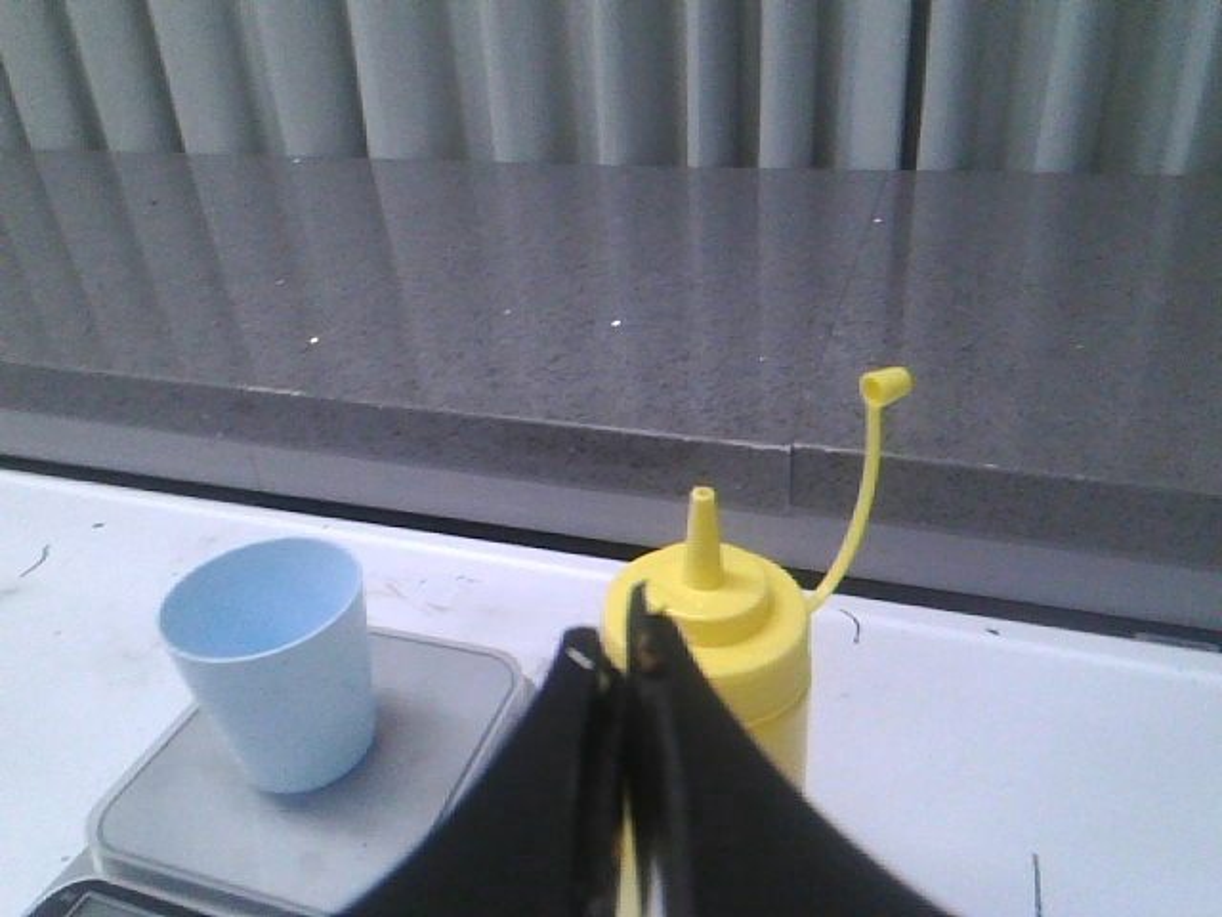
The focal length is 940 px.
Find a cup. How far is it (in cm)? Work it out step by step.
Pixel: (277, 593)
Opposite edges: (254, 544), (280, 791)
Size in the image = sqrt((280 - 254)**2 + (791 - 544)**2) = 248 px
True size ~ 9.8 cm
Depth = focal length * true size / size in the image = 940 * 9.8 / 248 = 37.1 cm
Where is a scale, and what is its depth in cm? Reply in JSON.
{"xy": [184, 839], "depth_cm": 36.6}
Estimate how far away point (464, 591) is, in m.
0.56
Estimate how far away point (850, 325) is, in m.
0.64
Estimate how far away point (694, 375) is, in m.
0.58
